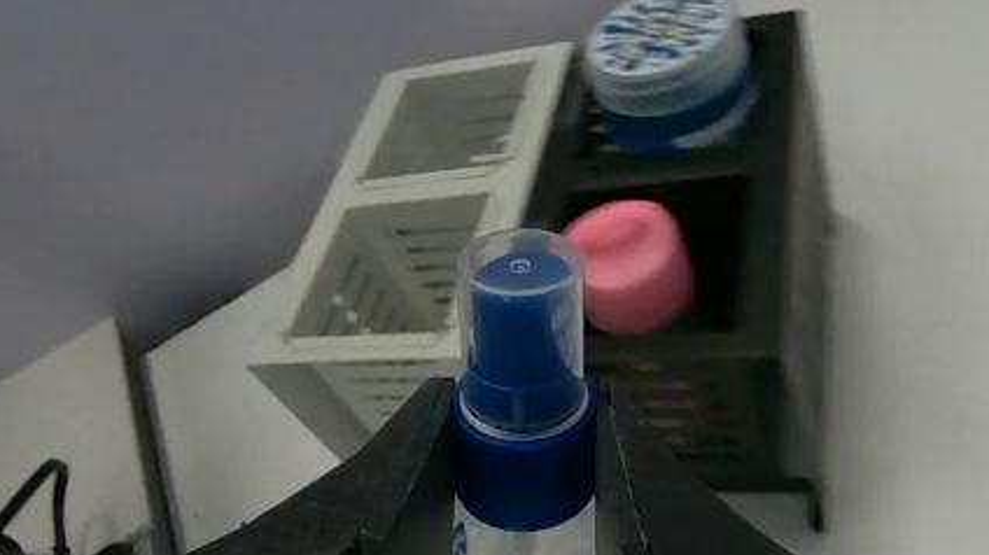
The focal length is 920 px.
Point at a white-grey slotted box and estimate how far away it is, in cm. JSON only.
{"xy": [383, 276], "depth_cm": 43.5}
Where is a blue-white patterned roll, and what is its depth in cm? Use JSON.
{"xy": [668, 59], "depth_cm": 35.2}
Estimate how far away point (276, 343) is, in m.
0.373
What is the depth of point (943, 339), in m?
0.424
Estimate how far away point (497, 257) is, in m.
0.129
